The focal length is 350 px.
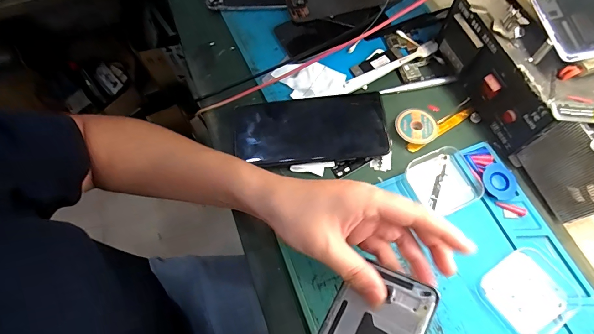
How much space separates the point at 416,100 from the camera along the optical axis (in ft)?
1.31

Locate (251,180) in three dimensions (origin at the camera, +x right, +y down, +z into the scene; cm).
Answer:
(-3.7, 1.1, 28.4)

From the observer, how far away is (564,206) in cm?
32.7

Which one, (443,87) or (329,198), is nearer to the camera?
(329,198)

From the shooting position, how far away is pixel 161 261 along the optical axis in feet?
1.84

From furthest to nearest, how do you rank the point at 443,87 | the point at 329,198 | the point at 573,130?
the point at 443,87 → the point at 573,130 → the point at 329,198

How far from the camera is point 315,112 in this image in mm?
374

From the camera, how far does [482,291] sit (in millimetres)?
314

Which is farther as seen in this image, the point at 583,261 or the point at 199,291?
the point at 199,291

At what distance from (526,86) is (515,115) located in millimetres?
31

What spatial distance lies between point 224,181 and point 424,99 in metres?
0.25

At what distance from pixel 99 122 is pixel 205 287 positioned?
0.30 metres

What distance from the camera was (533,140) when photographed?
0.33m

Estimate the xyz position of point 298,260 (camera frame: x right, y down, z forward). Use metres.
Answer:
(0.001, 0.088, 0.323)

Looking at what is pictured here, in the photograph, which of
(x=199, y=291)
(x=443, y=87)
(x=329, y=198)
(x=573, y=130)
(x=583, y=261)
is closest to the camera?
(x=329, y=198)

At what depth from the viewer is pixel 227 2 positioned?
1.499 ft

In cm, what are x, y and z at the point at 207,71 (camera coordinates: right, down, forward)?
(-11.2, -12.0, 43.3)

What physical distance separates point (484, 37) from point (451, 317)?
26.6 cm

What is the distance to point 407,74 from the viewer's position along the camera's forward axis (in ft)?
1.35

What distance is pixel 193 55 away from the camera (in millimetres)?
439

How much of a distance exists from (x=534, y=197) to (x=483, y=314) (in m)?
0.14

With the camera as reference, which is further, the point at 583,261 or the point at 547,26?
the point at 583,261
